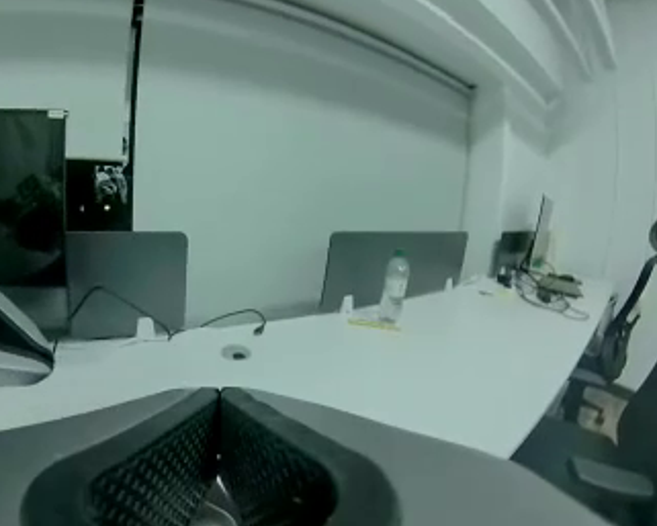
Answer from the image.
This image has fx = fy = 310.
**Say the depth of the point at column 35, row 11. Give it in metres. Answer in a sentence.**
The range from the camera to the point at column 35, row 11 is 0.432 metres.

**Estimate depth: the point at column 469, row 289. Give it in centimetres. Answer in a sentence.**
Relative to the camera, the point at column 469, row 289 sits at a depth of 150.3 centimetres.

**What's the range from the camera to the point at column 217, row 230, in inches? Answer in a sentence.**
The point at column 217, row 230 appears at a camera distance of 37.4 inches.

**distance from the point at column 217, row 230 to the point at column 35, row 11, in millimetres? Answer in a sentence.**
The straight-line distance between the point at column 217, row 230 and the point at column 35, row 11 is 892 millimetres.

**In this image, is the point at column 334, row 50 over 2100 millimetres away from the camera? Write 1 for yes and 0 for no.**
0

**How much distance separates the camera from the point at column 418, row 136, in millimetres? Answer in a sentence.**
The estimated depth of the point at column 418, row 136 from the camera is 1494 millimetres.

